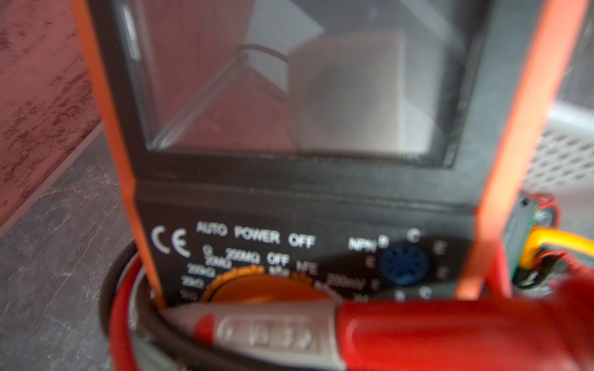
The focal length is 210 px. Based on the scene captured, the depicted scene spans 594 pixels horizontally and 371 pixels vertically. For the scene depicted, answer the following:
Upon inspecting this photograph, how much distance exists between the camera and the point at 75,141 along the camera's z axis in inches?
10.98

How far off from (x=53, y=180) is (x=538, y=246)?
19.93 inches

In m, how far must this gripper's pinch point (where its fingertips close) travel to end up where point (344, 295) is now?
0.070

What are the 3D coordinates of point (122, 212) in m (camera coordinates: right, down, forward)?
(-0.210, 0.032, 0.255)

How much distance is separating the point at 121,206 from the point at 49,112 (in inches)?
5.08

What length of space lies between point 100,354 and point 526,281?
409 mm

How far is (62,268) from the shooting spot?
24.5cm

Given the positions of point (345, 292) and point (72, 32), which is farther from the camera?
point (72, 32)

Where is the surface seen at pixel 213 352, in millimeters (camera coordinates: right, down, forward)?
(-12, 24, 32)

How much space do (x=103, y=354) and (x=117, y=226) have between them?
0.131 meters

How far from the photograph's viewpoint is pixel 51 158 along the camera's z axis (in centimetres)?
27.1

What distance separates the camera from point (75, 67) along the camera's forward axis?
23.8cm

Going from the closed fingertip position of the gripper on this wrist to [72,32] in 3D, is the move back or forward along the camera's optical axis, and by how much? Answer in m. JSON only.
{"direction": "forward", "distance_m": 0.123}

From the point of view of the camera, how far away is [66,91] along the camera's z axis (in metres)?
0.244

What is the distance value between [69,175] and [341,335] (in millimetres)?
375

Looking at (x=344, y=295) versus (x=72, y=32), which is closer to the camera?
(x=344, y=295)

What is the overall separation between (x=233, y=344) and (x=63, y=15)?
13.10 inches

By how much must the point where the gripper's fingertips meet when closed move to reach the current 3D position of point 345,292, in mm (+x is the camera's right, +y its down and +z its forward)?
(8, -34, -61)

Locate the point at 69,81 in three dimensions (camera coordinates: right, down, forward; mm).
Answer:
(-261, -111, 241)

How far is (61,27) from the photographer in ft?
0.689

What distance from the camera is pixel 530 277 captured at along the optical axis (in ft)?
0.508

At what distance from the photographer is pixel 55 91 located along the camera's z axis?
0.775 ft

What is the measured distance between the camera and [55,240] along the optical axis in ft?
0.822
